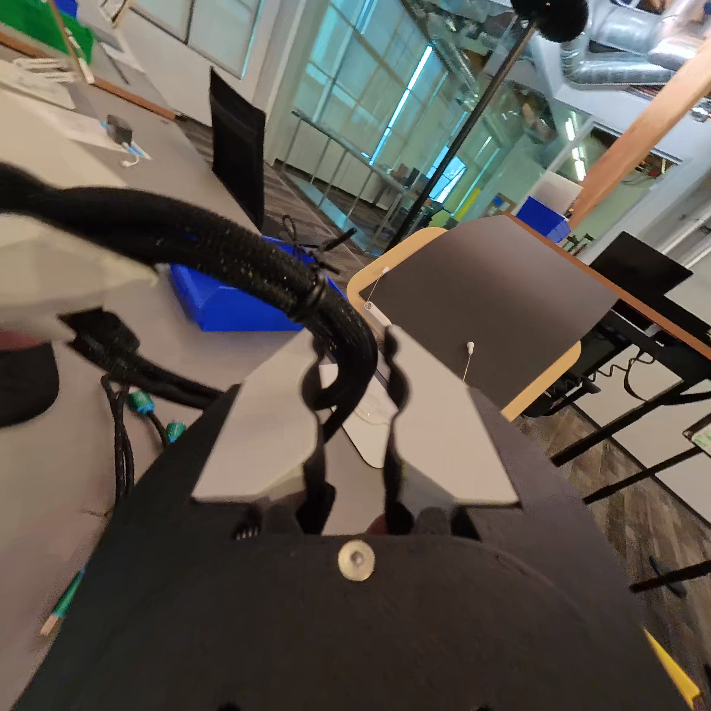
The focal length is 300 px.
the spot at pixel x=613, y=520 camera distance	233 centimetres.
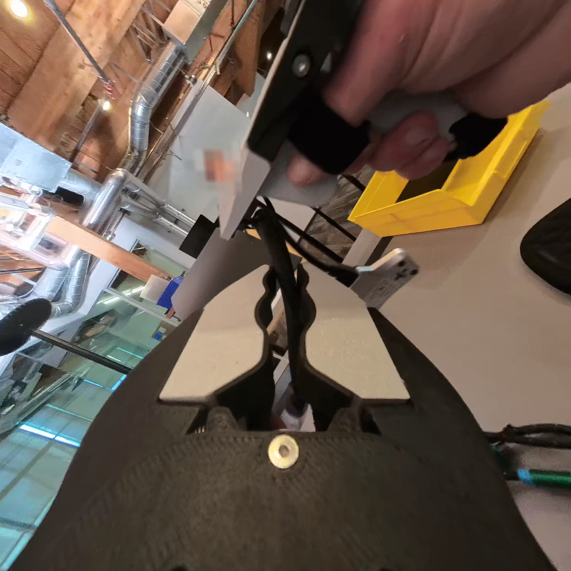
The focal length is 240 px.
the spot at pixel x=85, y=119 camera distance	306 centimetres.
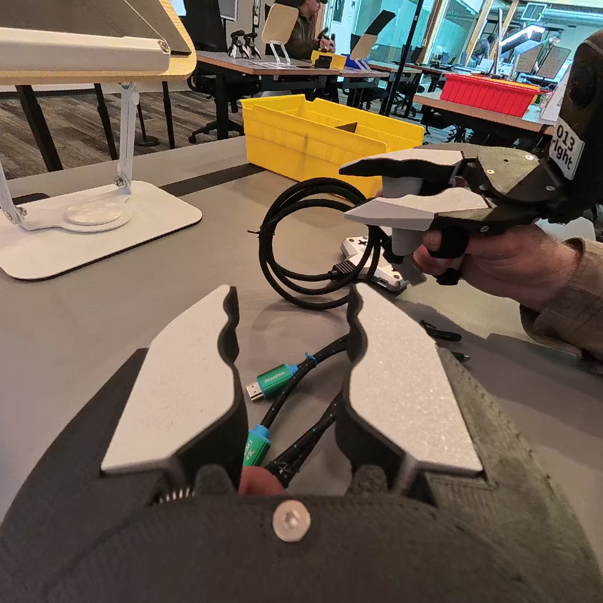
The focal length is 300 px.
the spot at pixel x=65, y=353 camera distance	23 centimetres.
